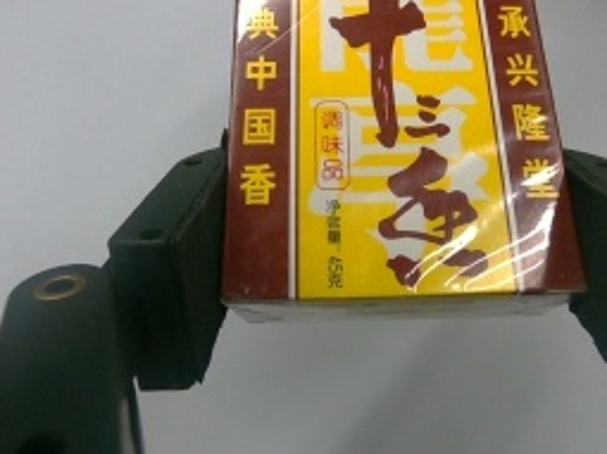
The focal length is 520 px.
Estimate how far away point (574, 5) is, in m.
0.248
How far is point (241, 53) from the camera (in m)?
0.089
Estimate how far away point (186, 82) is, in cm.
23.4
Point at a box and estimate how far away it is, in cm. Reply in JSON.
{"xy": [396, 103], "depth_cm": 8.6}
